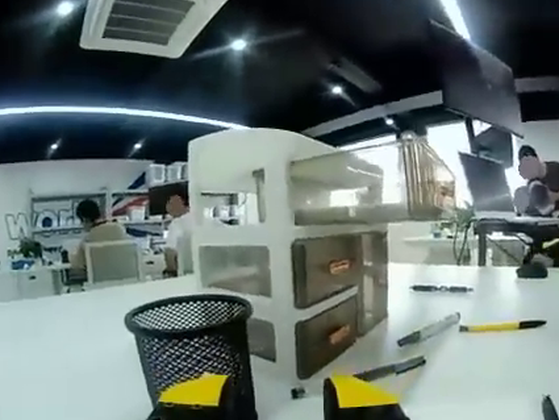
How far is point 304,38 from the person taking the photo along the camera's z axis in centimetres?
252.7

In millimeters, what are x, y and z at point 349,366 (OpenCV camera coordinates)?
(73, 160, 248)

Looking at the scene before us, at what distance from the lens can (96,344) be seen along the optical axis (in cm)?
31.7

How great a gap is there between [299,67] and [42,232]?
471.7 centimetres

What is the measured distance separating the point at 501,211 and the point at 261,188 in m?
1.031

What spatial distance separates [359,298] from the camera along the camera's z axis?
307 millimetres

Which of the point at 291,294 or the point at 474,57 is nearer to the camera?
the point at 291,294

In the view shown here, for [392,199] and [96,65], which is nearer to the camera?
[392,199]

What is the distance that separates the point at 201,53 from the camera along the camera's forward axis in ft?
8.295

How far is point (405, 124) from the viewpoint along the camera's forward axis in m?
4.491

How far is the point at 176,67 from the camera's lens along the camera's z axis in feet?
8.757

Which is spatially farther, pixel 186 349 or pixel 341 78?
pixel 341 78

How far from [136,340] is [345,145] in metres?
5.491

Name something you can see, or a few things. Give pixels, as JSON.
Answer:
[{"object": "mesh cup", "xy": [190, 348]}]

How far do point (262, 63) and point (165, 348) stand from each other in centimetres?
332.0

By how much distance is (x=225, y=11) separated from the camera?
1971 millimetres

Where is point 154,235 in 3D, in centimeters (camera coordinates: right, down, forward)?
(-217.3, 39.0, 448.3)

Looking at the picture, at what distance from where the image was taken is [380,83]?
3511mm
